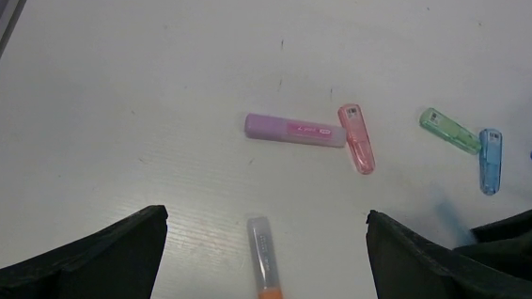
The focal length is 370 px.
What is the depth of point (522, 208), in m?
0.459
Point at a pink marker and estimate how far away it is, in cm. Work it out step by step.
Location: (357, 139)
Edge pixels: (346, 104), (369, 173)
Size in pixels = sqrt((369 - 346)^2 + (173 - 104)^2) = 73 px
Real size ≈ 8.5 cm
Depth = focal length * real size / size in pixels = 370 * 8.5 / 73 = 43.1 cm
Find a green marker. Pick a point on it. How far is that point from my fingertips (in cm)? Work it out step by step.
Where the fingertips would meet: pixel (264, 216), depth ≈ 14.9 cm
Green marker: pixel (450, 131), depth ≈ 45.5 cm
Ahead = object depth - fingertip depth = 45.5 - 14.9 = 30.6 cm
Right of the fingertips ≈ 21.9 cm
Down from the fingertips ≈ -7.2 cm
Total distance = sqrt(ahead^2 + right^2 + down^2) = sqrt(30.6^2 + 21.9^2 + (-7.2)^2) = 38.3 cm
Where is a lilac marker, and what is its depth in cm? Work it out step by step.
Location: (294, 130)
Edge pixels: (244, 125), (345, 137)
Size in pixels = sqrt((345 - 244)^2 + (137 - 125)^2) = 102 px
Real size ≈ 11.7 cm
Depth = focal length * real size / size in pixels = 370 * 11.7 / 102 = 42.4 cm
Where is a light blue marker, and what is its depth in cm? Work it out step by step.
Location: (490, 161)
Edge pixels: (490, 128), (490, 195)
Size in pixels = 195 - 128 = 67 px
Real size ≈ 8.6 cm
Depth = focal length * real size / size in pixels = 370 * 8.6 / 67 = 47.5 cm
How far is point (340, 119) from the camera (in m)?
0.442
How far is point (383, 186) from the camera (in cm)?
43.4
